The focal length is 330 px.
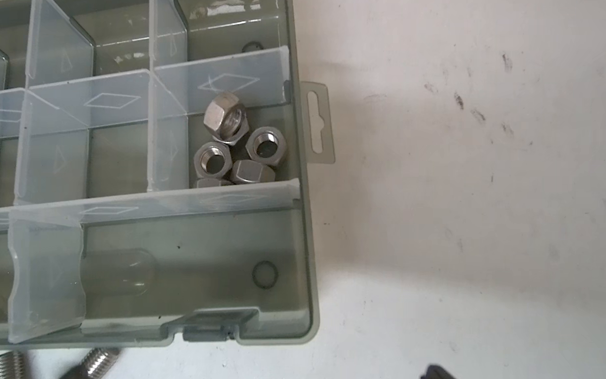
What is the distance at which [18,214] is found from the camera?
14.6cm

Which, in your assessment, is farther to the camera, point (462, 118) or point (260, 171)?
point (462, 118)

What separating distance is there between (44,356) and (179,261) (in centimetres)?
10.5

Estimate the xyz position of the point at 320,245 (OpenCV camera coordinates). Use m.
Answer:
(0.009, 0.032, 0.203)

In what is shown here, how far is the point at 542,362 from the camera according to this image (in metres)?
0.192

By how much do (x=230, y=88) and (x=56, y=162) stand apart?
0.374 ft

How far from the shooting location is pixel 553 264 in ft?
0.667

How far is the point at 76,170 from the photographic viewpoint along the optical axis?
197 mm

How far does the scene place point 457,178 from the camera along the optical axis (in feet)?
0.701

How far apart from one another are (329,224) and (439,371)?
4.46 inches

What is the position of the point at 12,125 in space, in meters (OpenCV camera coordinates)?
(-0.196, -0.041, 0.195)

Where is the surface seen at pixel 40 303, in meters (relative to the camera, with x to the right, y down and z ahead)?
(-0.140, 0.057, 0.154)

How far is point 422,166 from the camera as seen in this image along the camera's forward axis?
0.215 metres

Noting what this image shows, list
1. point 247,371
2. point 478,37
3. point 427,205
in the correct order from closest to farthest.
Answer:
point 247,371, point 427,205, point 478,37

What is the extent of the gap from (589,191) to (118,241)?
0.279m

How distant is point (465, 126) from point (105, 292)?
0.244 m

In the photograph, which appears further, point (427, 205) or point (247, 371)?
point (427, 205)

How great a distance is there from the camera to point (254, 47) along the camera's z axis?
0.229 meters

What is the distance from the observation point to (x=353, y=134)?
219mm

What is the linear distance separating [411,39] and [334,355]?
0.191 m

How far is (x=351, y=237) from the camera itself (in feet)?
0.671

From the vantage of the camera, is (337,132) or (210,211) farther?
(337,132)

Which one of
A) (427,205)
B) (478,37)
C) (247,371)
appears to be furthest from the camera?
(478,37)
